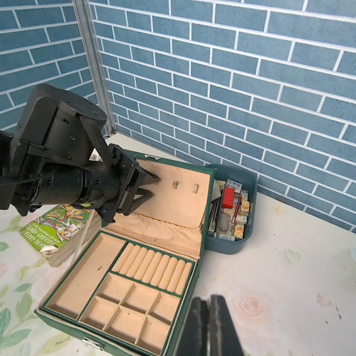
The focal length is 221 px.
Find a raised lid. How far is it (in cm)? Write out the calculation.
Location: (184, 200)
Endpoints: (151, 244), (177, 161)
Apparent span = sqrt((177 - 151)^2 + (244 - 161)^2) = 87 px
Actual span ≈ 18.3 cm
Depth = focal length * actual span / apparent span = 221 * 18.3 / 87 = 46.5 cm
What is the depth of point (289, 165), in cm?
61.0
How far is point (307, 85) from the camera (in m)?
0.483
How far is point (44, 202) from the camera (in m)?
0.246
